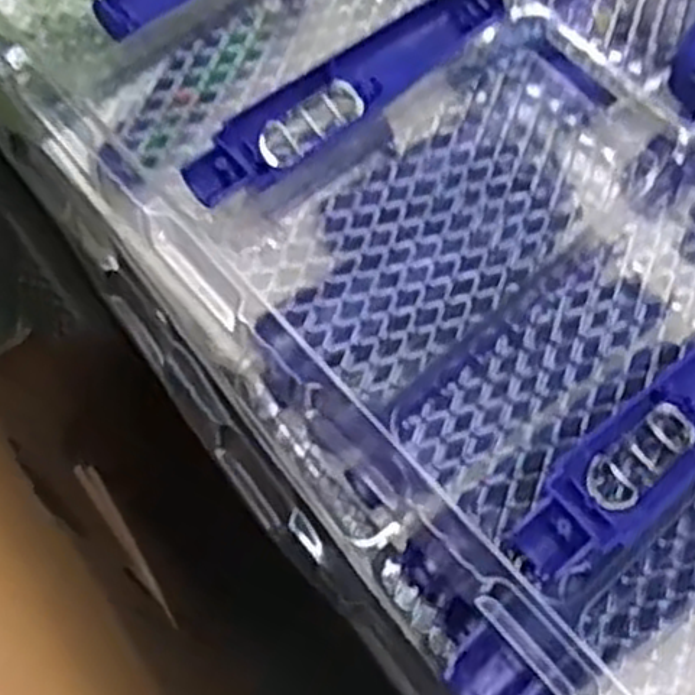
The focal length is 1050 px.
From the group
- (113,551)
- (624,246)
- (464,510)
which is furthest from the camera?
(113,551)

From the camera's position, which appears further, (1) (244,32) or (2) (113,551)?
(2) (113,551)

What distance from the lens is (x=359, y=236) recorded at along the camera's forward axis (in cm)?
47.0

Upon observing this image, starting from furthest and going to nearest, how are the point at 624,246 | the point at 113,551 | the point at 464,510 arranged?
1. the point at 113,551
2. the point at 624,246
3. the point at 464,510

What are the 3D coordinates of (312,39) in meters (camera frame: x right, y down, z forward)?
(-0.017, -0.155, 0.521)

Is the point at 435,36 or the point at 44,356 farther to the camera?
the point at 44,356

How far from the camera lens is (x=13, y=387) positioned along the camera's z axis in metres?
0.869

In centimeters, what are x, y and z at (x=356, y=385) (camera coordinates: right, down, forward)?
(0.4, 1.6, 44.6)

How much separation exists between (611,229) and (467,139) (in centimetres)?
7.9

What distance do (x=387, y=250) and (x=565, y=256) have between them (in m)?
0.080

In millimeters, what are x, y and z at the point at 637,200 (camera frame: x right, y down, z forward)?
(136, -69, 482)

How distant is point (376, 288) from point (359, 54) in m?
0.115

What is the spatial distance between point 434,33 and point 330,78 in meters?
0.055

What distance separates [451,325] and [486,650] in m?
0.135

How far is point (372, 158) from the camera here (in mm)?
482

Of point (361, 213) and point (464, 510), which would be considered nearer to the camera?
point (464, 510)

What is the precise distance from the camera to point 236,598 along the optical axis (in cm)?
97.1

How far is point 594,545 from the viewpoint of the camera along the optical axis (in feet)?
1.325

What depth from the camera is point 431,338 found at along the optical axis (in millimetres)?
452

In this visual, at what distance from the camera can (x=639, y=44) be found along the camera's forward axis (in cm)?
51.5

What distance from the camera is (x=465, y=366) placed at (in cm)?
44.7

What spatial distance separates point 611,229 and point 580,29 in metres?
0.114

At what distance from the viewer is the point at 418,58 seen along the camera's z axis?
0.493 metres
